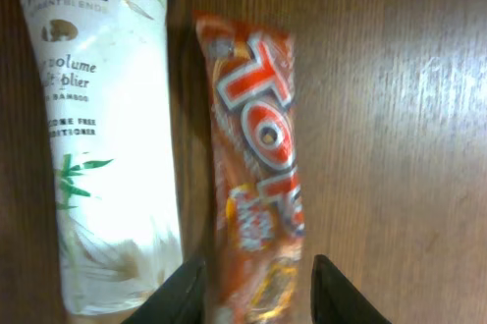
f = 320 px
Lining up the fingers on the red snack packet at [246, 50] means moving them 0.004 m left and 0.055 m up.
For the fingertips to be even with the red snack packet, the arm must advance 0.070 m.
